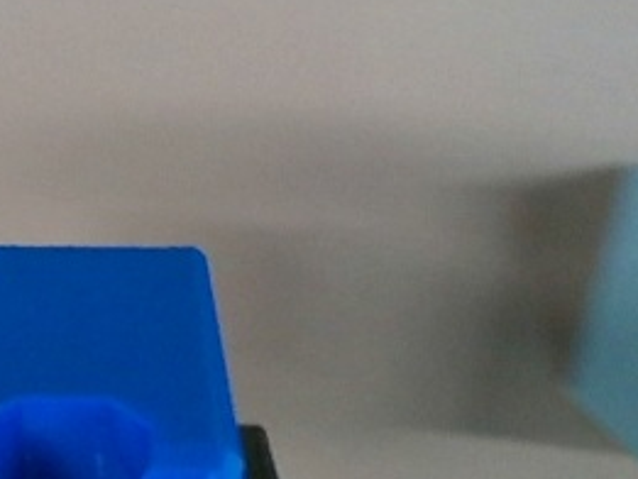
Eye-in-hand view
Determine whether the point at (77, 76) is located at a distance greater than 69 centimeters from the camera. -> no
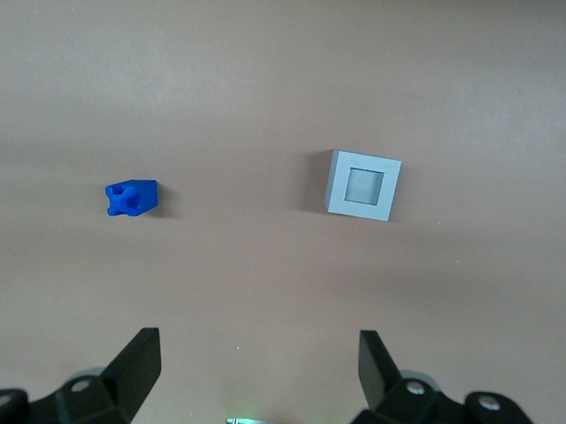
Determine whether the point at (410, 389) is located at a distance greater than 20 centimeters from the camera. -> no
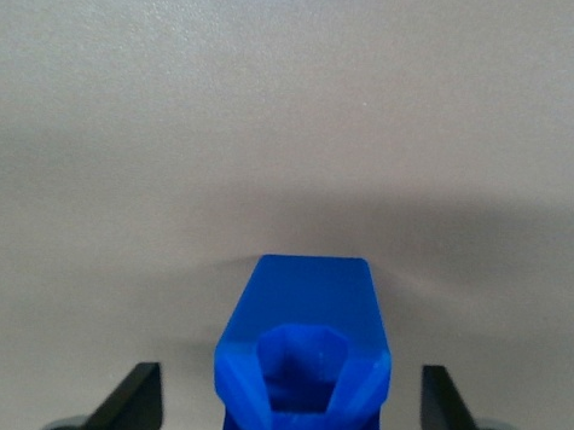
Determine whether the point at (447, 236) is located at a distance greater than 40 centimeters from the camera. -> no
